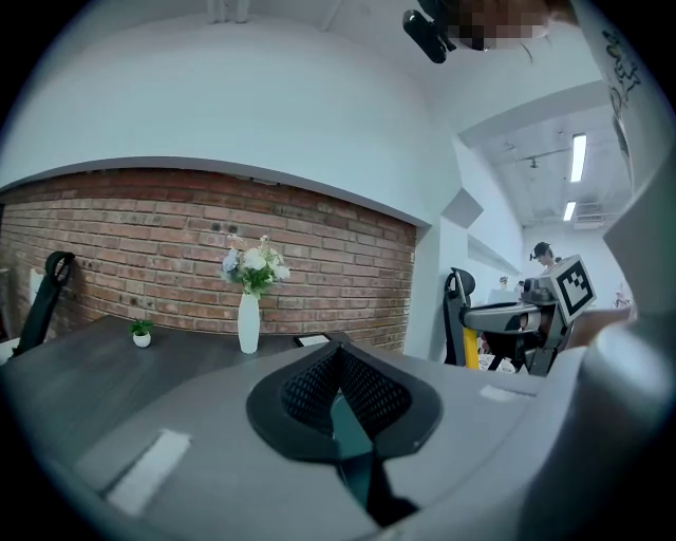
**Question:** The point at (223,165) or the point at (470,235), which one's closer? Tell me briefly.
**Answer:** Going with the point at (223,165).

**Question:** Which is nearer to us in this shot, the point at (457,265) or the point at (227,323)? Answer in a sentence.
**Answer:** The point at (227,323) sits closer.

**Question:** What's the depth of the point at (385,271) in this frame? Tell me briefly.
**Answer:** Roughly 920 millimeters.

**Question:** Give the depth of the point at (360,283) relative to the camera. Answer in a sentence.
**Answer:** The camera is 849 millimeters from the point at (360,283).

